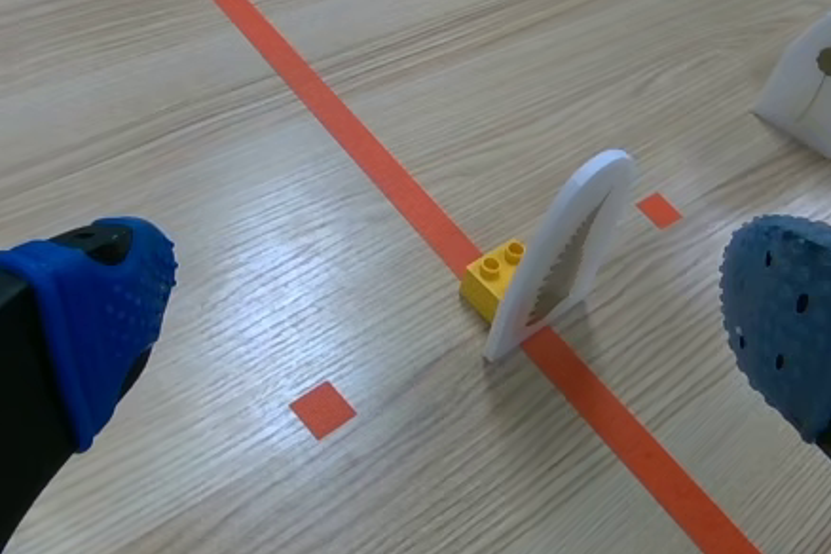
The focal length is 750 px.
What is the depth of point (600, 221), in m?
0.298
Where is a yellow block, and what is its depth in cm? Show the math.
Position in the image: (486, 279)
Edge pixels: (473, 307), (503, 245)
Size in pixels = √((503 - 473)² + (307 - 245)²) = 69 px
True size ≈ 3.2 cm
Depth = focal length × true size / size in pixels = 750 × 3.2 / 69 = 34.8 cm
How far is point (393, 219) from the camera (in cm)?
37.7
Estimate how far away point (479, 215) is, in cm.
38.6
